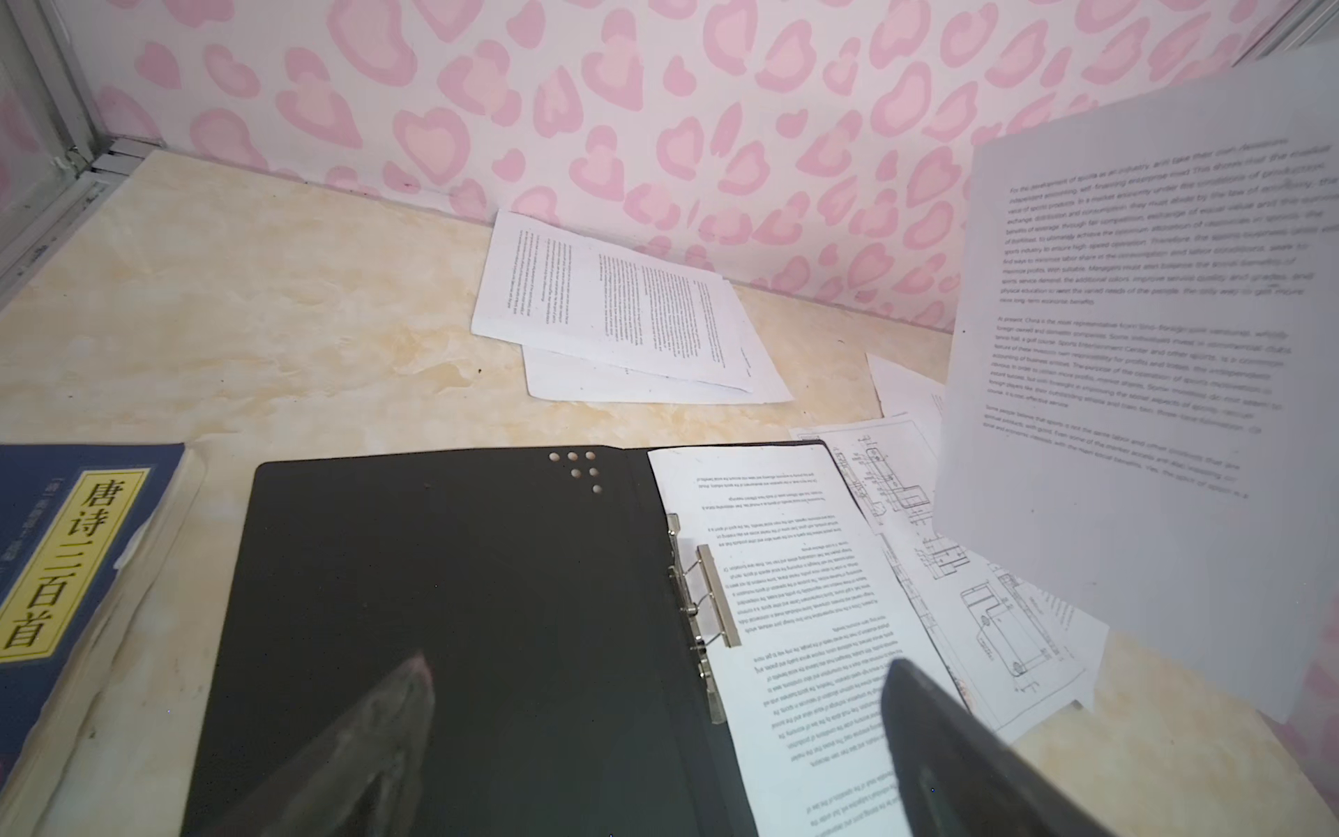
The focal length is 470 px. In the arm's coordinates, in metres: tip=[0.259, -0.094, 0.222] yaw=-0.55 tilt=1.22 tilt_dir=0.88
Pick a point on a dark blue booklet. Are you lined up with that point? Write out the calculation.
Dark blue booklet: pixel (104, 486)
Spot straight below the gripper: (504, 800)
Error right in the picture ≈ -0.233 m
Error up in the picture ≈ 0.120 m
Picture right, in the arm's axes = (cos(yaw), sin(yaw)) = (cos(-0.55), sin(-0.55)) = (0.853, -0.523)
Picture up, in the arm's axes = (-sin(yaw), cos(yaw)) = (0.523, 0.853)
Move = error right × picture right + error up × picture up = -0.233 × (0.853, -0.523) + 0.120 × (0.523, 0.853) = (-0.136, 0.224) m
Target = tip + move = (0.259, -0.094) + (-0.136, 0.224) = (0.123, 0.130) m
Distance to move = √((-0.136)² + 0.224²) = 0.262 m
Lined up (within 0.02 m)? 0.262 ≥ 0.02, so no
